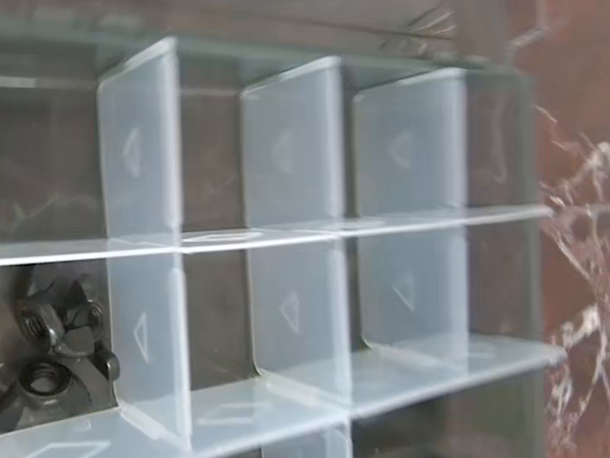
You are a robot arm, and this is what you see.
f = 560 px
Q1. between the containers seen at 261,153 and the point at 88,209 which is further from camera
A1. containers seen at 261,153

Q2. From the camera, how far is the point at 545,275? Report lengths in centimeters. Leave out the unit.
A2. 44.8

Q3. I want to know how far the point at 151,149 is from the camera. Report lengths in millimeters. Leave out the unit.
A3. 179

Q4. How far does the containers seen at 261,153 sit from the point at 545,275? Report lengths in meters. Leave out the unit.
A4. 0.266

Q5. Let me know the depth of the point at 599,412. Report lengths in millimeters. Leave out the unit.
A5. 502

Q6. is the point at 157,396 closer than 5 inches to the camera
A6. no

